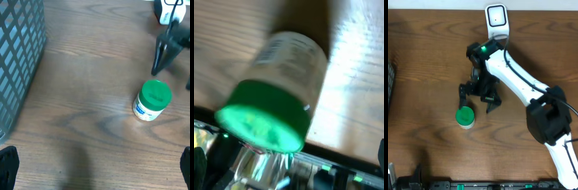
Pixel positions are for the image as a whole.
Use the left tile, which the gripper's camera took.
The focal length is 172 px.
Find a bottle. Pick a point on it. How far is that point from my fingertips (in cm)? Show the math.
Where the fingertips would meet: at (97, 155), depth ≈ 9.5 cm
Bottle: at (152, 100), depth ≈ 34.5 cm
Ahead = object depth - fingertip depth = 34.5 - 9.5 = 25.0 cm
Right of the fingertips ≈ 11.0 cm
Down from the fingertips ≈ -2.3 cm
Distance = √(ahead² + right² + down²) = √(25.0² + 11.0² + (-2.3)²) = 27.4 cm
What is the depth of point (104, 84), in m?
0.465
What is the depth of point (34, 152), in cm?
36.2
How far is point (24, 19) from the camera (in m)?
0.308
